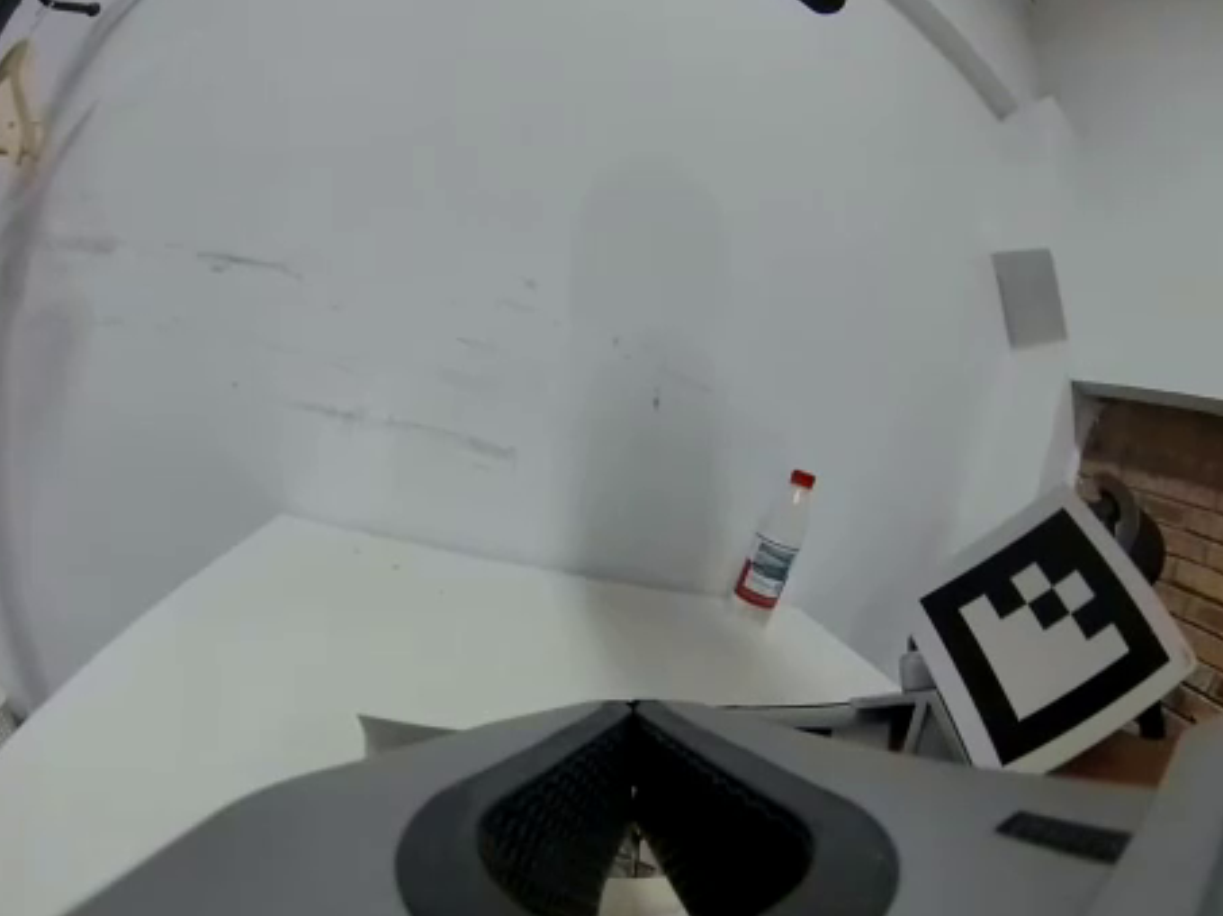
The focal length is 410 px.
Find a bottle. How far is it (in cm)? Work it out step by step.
Position in the image: (765, 576)
Edges: (753, 603), (804, 475)
Size in pixels = √((804 - 753)² + (603 - 475)²) = 138 px
Physical size ≈ 19.1 cm
Depth = focal length · physical size / size in pixels = 410 · 19.1 / 138 = 56.7 cm
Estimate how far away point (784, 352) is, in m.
0.594
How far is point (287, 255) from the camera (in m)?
0.372
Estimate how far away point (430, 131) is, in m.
0.385
